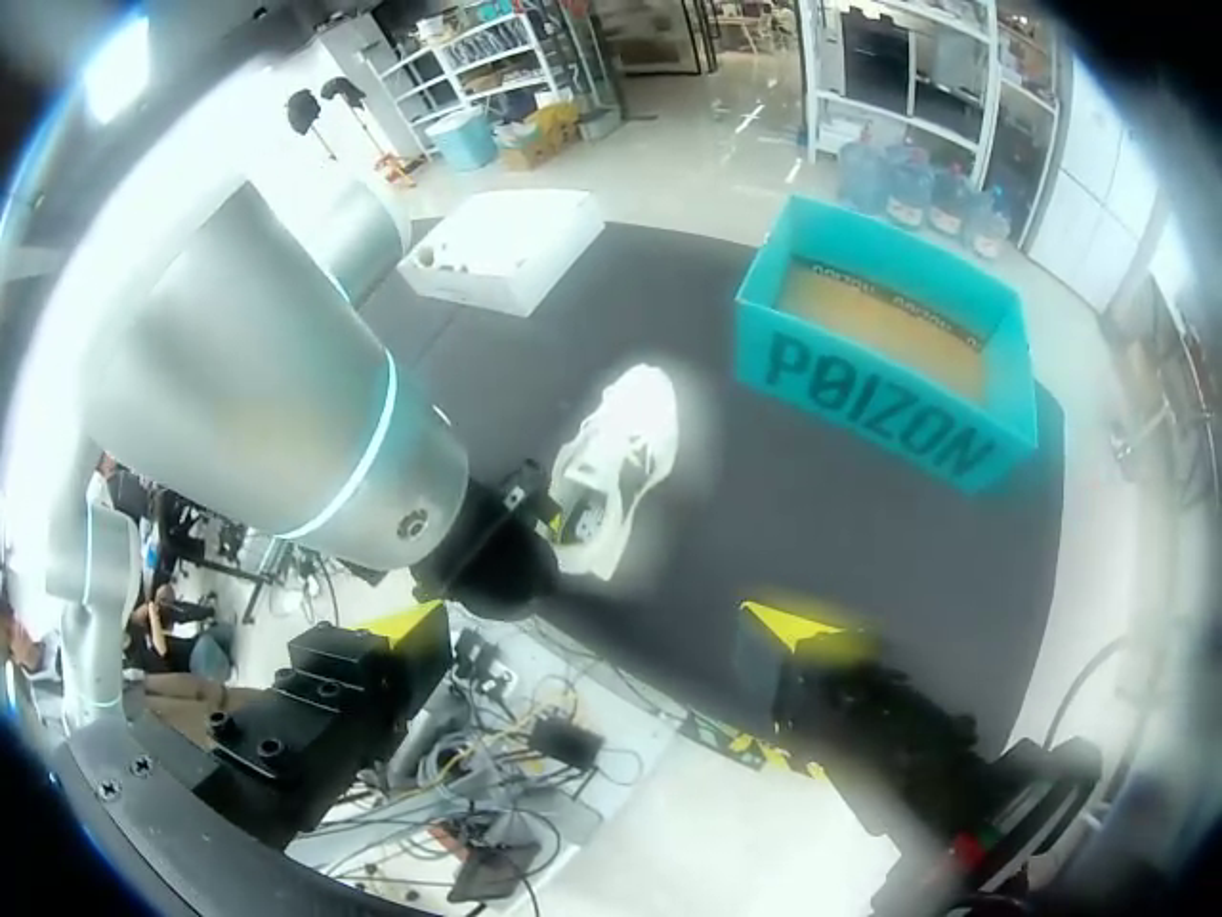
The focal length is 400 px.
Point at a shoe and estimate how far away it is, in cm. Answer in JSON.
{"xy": [621, 461], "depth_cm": 44.2}
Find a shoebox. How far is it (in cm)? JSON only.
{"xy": [888, 373], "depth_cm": 33.7}
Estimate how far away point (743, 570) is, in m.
0.440
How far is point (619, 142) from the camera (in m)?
2.482
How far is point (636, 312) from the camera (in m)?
0.633
